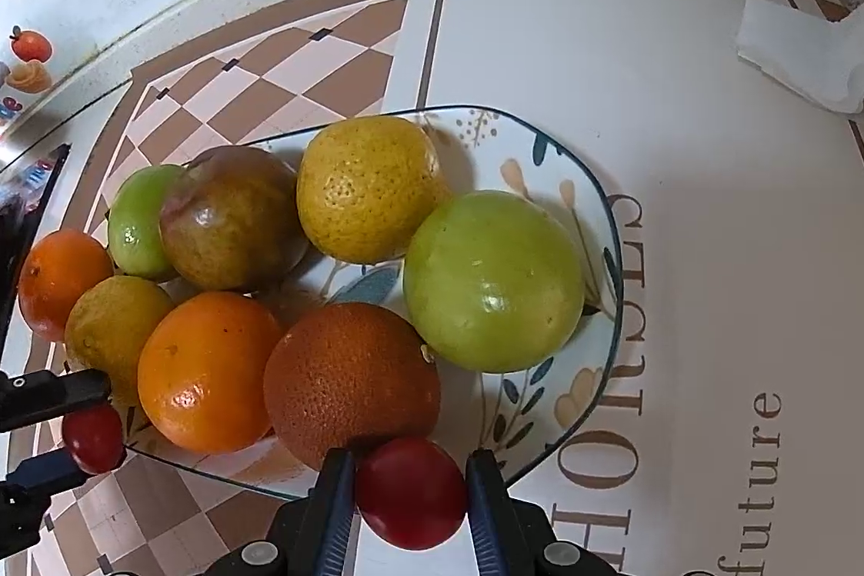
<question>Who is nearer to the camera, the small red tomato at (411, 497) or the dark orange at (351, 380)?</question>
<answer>the small red tomato</answer>
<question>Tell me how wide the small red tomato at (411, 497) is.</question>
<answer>26mm</answer>
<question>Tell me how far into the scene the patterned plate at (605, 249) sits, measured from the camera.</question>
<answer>140mm</answer>
